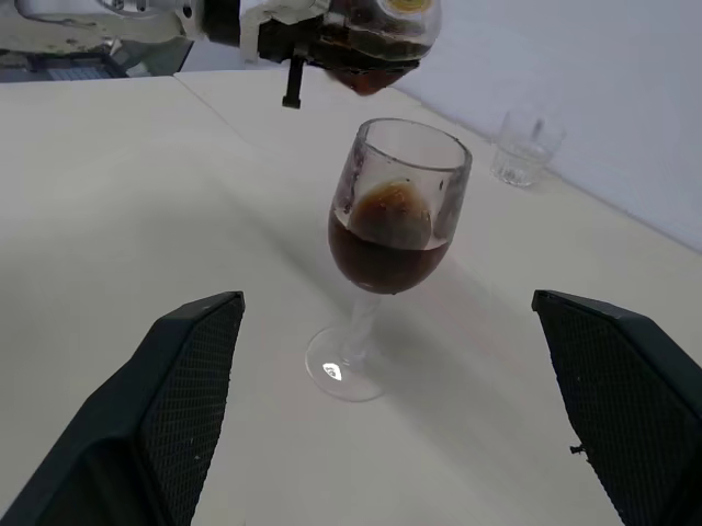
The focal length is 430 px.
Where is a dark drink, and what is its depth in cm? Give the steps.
Position in the image: (386, 253)
Edge pixels: (329, 247), (429, 274)
Span in pixels = √((429 - 329)² + (274 - 247)²) = 104 px
True span ≈ 5.6 cm
Distance = focal length × true span / span in pixels = 430 × 5.6 / 104 = 23.2 cm
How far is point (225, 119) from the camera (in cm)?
61.0
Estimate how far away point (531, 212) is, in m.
0.568
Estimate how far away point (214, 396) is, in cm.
8.2
